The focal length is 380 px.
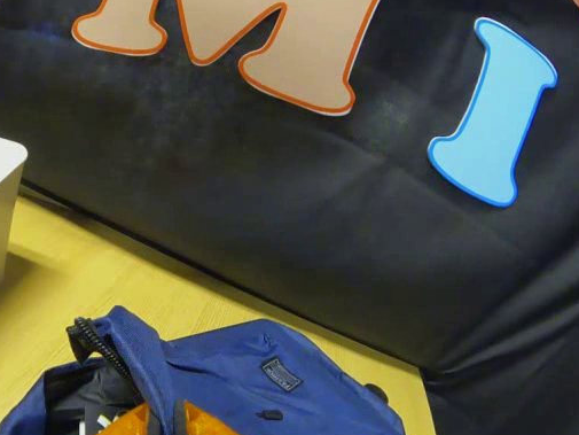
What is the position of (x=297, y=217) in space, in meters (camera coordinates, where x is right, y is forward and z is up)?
(0.011, 0.499, 0.000)

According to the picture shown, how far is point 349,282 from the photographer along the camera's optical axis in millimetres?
546

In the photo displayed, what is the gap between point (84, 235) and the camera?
496mm

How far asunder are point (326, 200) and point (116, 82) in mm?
323

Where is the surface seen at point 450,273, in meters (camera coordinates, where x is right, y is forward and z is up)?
(0.257, 0.533, -0.089)

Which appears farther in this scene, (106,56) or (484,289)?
(484,289)

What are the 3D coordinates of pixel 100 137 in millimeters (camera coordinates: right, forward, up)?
(-252, 447, 133)

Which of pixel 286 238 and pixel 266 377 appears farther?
pixel 286 238

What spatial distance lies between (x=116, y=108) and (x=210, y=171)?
0.16 metres

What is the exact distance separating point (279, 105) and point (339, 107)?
73mm

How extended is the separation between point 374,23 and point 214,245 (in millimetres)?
408

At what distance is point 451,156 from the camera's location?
45.2 cm

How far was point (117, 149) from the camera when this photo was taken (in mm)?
457

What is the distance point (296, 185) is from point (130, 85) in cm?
25.9

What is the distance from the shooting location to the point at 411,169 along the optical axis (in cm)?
46.3

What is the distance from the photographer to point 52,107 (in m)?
0.42

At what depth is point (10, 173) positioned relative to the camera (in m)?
0.29

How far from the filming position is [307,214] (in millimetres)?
496

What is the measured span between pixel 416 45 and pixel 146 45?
33.0 cm

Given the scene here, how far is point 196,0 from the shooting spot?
357 millimetres

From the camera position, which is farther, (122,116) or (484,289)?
(484,289)
